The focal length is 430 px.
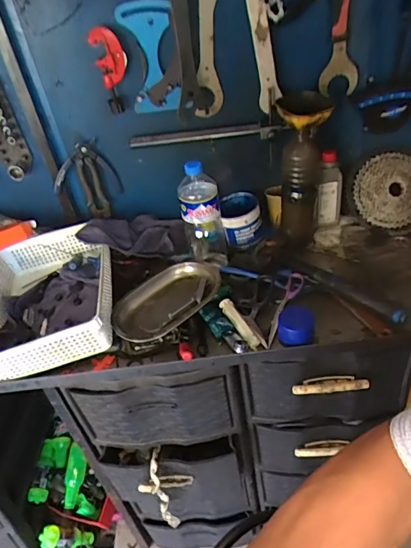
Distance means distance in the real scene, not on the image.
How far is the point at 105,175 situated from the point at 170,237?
0.204 metres

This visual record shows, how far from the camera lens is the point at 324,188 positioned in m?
0.969

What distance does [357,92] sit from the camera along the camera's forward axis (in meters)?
0.874

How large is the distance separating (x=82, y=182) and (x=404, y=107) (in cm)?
70.4

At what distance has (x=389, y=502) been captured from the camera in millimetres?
343

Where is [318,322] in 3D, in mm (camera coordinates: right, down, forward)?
(210, 91, 808)

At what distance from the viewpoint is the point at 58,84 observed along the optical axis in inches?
33.64

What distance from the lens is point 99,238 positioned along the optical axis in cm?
91.3

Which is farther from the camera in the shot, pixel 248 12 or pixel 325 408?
pixel 325 408

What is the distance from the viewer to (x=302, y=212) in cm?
96.3

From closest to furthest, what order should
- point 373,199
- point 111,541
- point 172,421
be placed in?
1. point 172,421
2. point 373,199
3. point 111,541

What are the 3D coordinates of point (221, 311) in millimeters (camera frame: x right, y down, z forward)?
(29, 71, 817)

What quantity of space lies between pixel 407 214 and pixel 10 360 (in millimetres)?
861

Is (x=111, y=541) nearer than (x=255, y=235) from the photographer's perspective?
No

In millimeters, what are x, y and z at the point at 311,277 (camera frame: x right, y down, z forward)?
(214, 6, 880)

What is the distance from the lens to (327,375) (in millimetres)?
824

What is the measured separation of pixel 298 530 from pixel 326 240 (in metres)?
0.734

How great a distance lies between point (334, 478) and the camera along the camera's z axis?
0.360m

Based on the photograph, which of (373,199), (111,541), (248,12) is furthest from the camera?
(111,541)

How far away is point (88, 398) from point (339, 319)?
492 mm

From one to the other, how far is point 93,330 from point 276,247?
16.98 inches

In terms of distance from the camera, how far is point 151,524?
120.0cm
